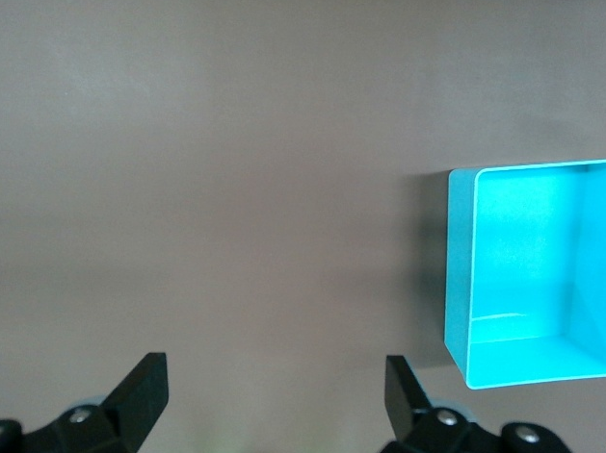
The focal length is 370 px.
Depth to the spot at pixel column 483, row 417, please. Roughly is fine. approx. 67 centimeters
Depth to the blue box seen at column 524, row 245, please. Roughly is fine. approx. 60 centimeters
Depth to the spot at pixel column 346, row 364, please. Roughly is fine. approx. 63 centimeters
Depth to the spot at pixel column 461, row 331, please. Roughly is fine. approx. 55 centimeters
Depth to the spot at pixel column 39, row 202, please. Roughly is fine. approx. 55 centimeters
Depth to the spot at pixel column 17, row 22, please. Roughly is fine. approx. 49 centimeters
